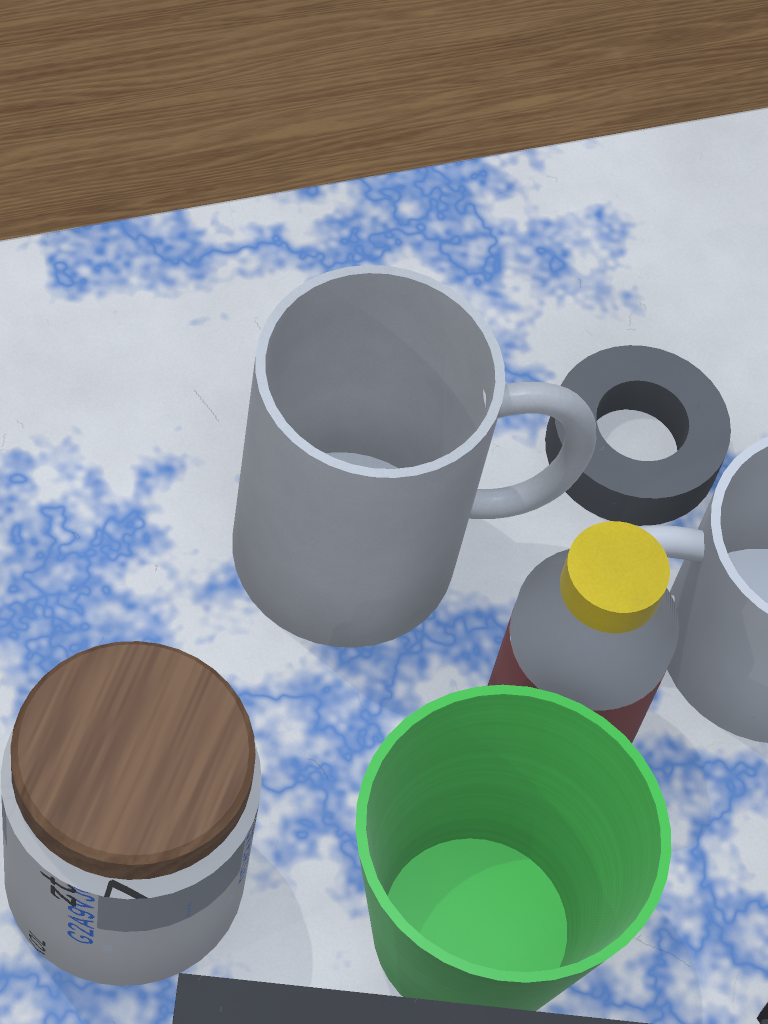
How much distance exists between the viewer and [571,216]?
95.2 centimetres

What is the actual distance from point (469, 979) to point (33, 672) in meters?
0.192

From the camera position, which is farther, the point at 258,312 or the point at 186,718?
the point at 258,312

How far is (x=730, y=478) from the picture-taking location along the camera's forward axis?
812mm

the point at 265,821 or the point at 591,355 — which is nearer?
the point at 265,821

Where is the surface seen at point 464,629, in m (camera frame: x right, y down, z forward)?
(0.027, 0.039, 0.864)

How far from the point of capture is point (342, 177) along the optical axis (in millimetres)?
1914

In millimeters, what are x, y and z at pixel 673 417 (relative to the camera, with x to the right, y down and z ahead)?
(100, -33, 904)

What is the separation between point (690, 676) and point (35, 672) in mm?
211

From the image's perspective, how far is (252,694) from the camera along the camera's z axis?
84.3cm

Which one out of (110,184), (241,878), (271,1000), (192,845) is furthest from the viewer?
(110,184)

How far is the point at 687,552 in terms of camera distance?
0.811m

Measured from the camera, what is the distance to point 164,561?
2.833 feet

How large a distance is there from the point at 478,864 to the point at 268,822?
0.220 ft

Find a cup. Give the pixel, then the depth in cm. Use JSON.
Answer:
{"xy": [507, 846], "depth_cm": 82.3}

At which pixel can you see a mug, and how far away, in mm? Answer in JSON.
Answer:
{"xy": [382, 407], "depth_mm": 860}

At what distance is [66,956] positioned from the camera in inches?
30.45

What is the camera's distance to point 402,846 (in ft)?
2.638

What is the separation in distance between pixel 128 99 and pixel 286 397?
1.132 metres
